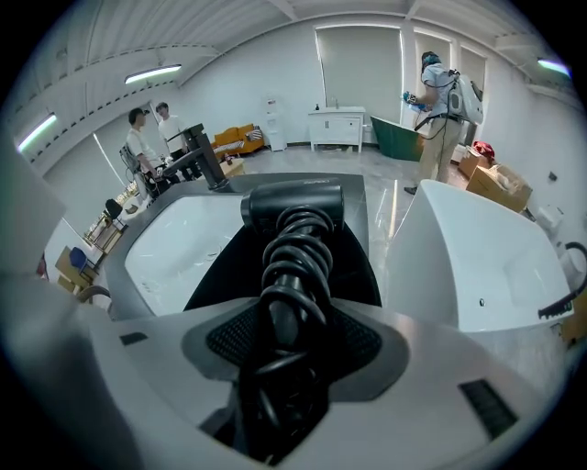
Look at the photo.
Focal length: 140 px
Looking at this photo, what's the depth of the spot at pixel (304,140)? [m]
2.94
Which is the closer of the two, the spot at pixel (405,274) or the spot at pixel (241,115)?
spot at pixel (405,274)
quick q: the spot at pixel (386,179) farther from cam than the spot at pixel (278,143)?
No.
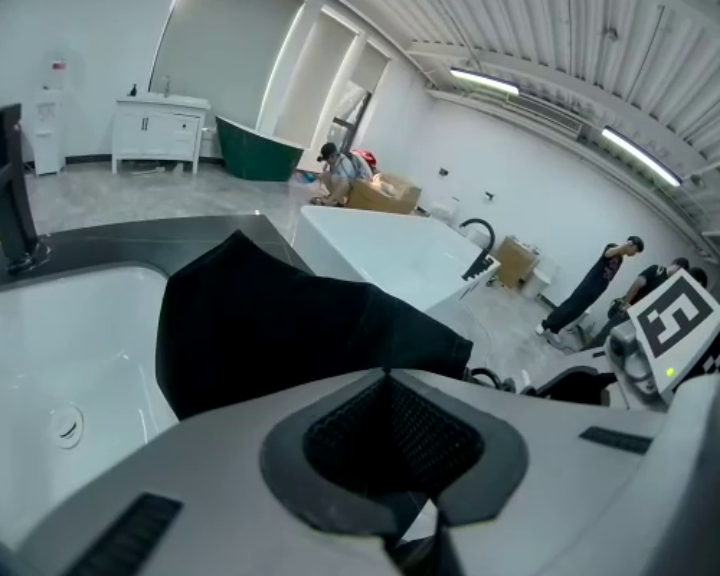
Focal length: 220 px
Looking at this photo, what's the depth of the spot at pixel (311,115)? [m]
2.95
Which is the closer of the two, the spot at pixel (487,326) or the spot at pixel (467,117)?
spot at pixel (487,326)
quick q: the spot at pixel (533,284) farther from cam than the spot at pixel (367,130)?
No.
